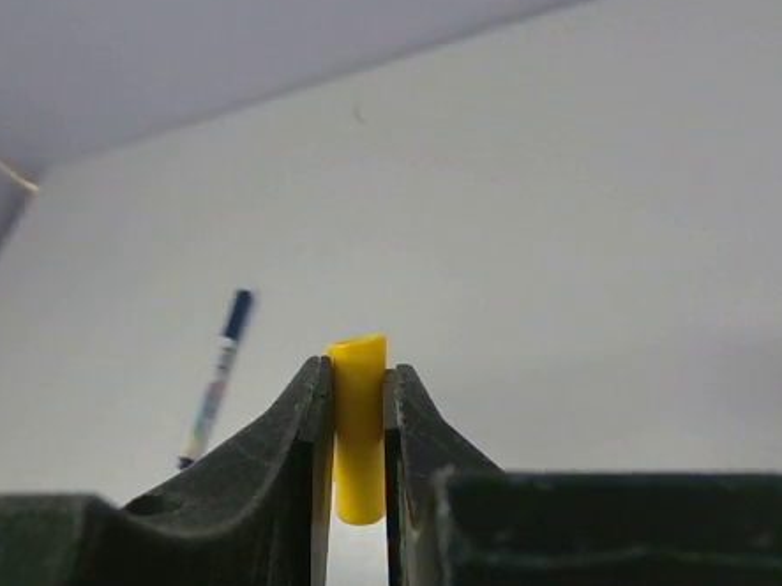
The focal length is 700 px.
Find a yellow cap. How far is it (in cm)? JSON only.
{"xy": [355, 359], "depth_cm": 14.8}
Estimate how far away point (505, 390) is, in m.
0.387
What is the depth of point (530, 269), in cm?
42.5
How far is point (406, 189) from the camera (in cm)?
52.0
